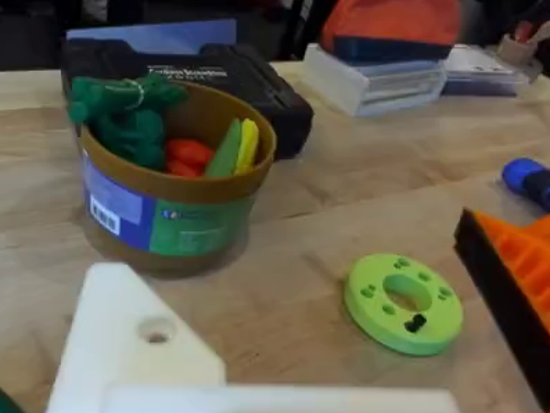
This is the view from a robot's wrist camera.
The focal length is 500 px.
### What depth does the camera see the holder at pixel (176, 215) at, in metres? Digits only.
0.324

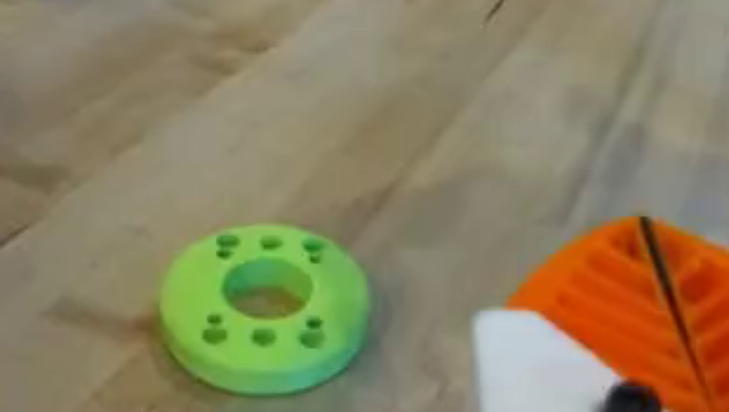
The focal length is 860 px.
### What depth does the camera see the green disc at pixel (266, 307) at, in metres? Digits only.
0.383

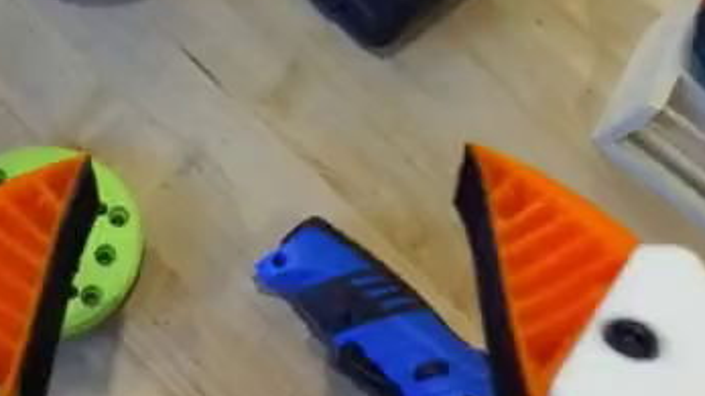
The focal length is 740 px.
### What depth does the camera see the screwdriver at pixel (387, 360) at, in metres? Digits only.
0.345

